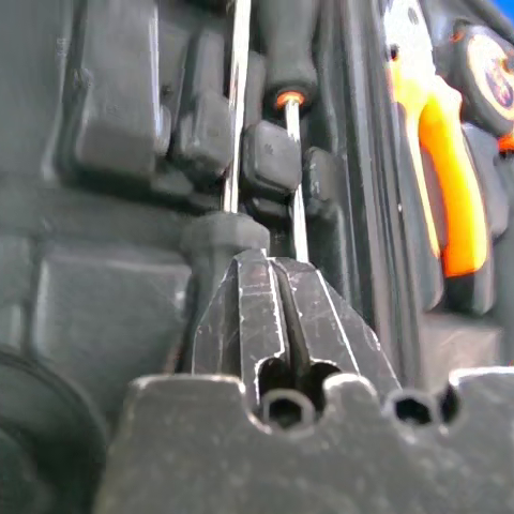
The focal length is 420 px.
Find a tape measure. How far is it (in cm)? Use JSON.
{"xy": [484, 75], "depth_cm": 19.7}
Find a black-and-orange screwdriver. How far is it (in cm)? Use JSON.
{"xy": [287, 20], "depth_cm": 14.0}
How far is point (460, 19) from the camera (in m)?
0.206
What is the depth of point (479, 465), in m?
0.041
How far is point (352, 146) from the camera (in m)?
0.133
